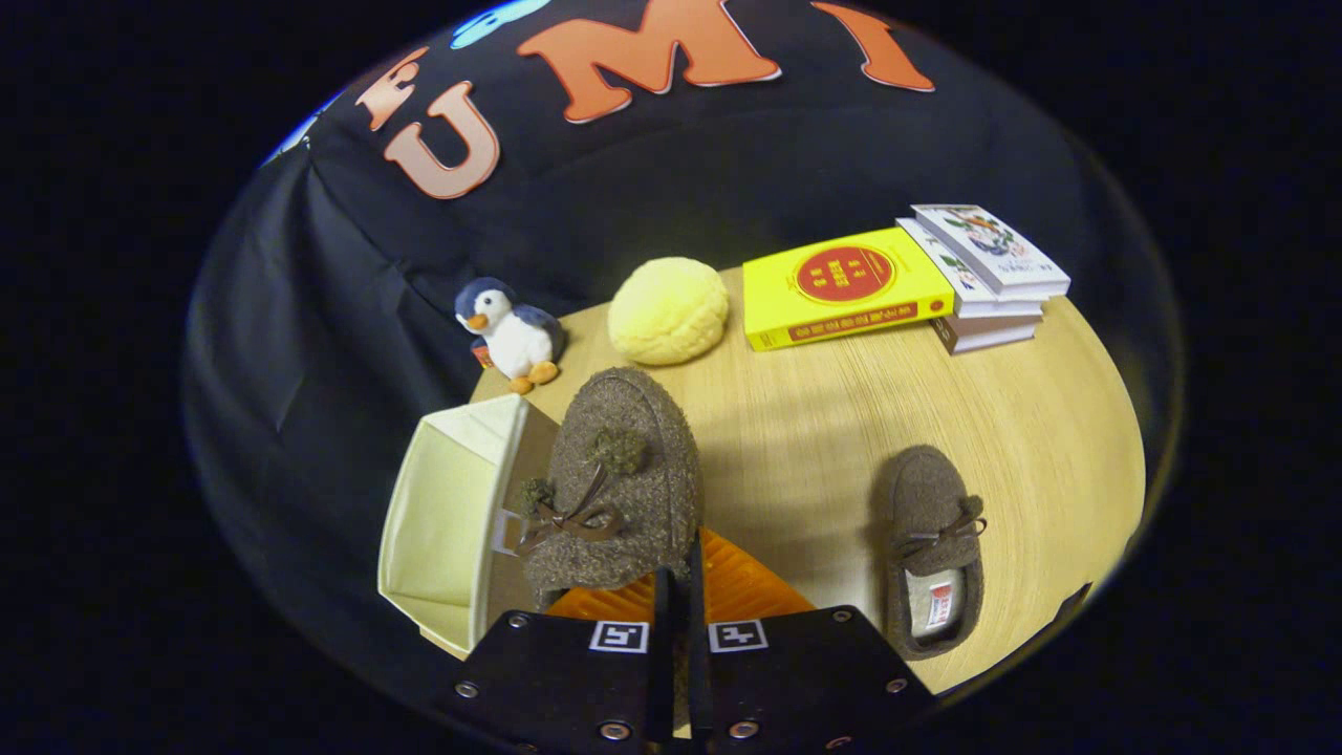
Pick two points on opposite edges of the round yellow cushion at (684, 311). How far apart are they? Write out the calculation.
Real size: about 15.2 cm
Opposite edges: (607, 311), (729, 311)
Apparent size = 729 - 607 = 122 px
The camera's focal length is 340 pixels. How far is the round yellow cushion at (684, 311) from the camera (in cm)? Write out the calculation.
Distance from the camera = focal length * real size / apparent size = 340 * 15.2 / 122 = 42.4 cm
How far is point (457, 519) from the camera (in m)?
0.33
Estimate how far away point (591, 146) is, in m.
0.42
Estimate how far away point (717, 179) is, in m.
0.47
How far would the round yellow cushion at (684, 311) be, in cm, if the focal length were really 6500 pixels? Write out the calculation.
Distance from the camera = focal length * real size / apparent size = 6500 * 15.2 / 122 = 809.8 cm
